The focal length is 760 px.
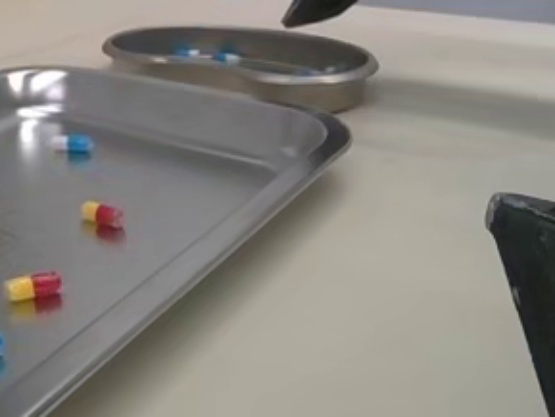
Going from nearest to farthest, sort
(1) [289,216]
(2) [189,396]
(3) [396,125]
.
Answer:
1. (2) [189,396]
2. (1) [289,216]
3. (3) [396,125]

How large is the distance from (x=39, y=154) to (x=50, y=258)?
105 millimetres

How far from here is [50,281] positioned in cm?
25.3

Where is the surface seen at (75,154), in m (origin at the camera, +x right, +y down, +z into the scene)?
(-0.099, -0.026, 0.366)

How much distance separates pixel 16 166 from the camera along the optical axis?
350 millimetres

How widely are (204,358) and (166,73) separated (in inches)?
10.14

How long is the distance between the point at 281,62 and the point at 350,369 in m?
0.302

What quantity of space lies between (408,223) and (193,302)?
10.8cm

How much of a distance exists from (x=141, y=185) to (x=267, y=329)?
120mm

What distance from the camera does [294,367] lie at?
0.228m

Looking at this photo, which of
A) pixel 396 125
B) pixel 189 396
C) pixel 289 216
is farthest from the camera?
pixel 396 125

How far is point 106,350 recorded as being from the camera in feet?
0.664

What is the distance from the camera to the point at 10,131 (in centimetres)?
39.0

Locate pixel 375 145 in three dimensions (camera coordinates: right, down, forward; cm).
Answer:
(4.9, -3.3, 39.8)

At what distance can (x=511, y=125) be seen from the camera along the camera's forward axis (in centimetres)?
43.6

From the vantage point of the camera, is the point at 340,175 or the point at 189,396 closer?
the point at 189,396

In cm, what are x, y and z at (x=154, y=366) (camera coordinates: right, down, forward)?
(-3.6, 4.5, 22.1)

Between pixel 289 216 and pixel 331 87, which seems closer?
pixel 289 216

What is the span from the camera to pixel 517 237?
102mm

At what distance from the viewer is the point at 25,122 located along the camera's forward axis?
40.1 cm

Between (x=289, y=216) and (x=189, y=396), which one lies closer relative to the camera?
(x=189, y=396)

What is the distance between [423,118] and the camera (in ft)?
1.428

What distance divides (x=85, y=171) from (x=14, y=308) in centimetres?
11.6
